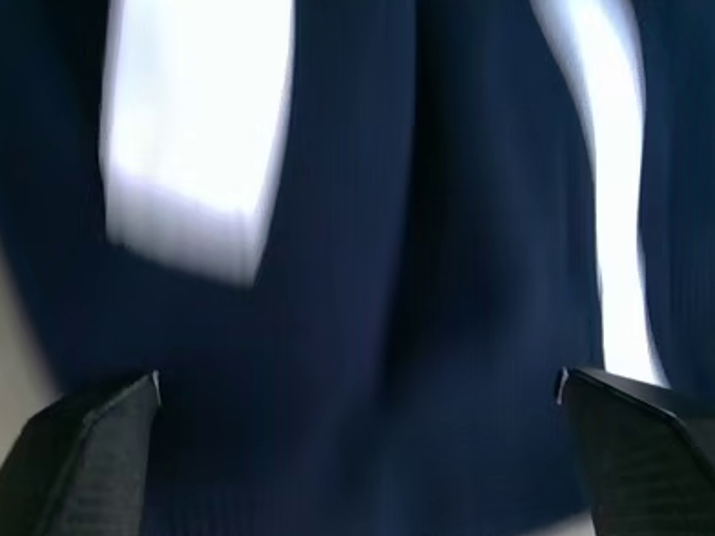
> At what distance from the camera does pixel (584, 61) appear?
Around 0.151 metres
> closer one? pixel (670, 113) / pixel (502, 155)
Pixel (502, 155)
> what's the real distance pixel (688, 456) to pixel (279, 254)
Around 0.060 metres
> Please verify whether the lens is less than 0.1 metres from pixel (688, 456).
Yes
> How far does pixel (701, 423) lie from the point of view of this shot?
Around 0.075 metres
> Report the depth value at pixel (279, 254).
Around 0.107 metres
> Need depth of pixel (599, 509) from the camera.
Around 0.091 metres
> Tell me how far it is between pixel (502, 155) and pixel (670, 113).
Around 0.055 metres
